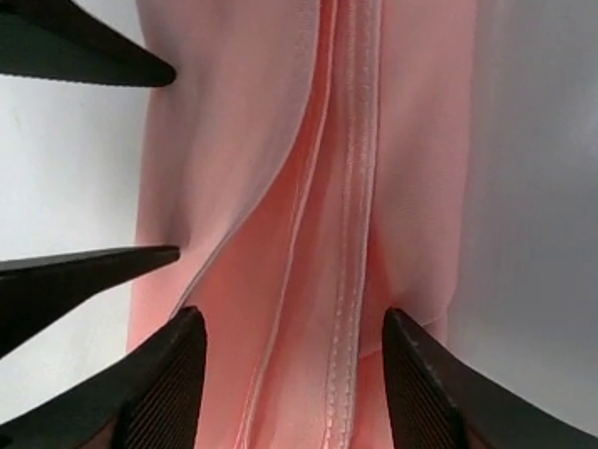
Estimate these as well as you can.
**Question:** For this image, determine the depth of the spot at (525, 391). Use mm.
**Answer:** It's about 142 mm away.

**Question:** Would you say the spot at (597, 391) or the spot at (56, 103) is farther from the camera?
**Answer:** I'd go with the spot at (56, 103).

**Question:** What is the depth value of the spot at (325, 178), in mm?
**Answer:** Its depth is about 145 mm.

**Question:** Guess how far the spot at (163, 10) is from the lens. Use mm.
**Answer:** I'd estimate 165 mm.

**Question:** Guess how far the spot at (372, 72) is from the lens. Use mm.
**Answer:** It's 136 mm away.

